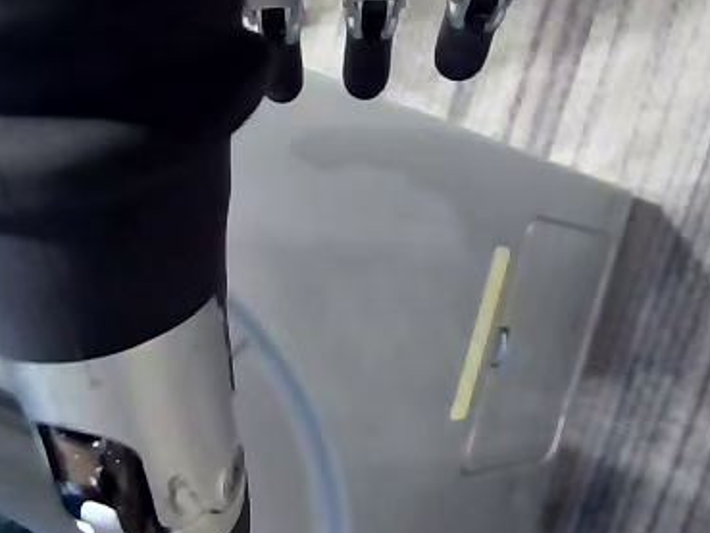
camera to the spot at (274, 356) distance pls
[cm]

22.5 cm

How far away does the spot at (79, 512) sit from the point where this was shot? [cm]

8.4 cm

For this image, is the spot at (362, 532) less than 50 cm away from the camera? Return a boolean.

true

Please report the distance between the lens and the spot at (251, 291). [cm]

21.0 cm

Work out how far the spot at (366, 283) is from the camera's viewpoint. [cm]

24.9 cm

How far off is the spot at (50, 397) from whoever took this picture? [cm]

7.0 cm

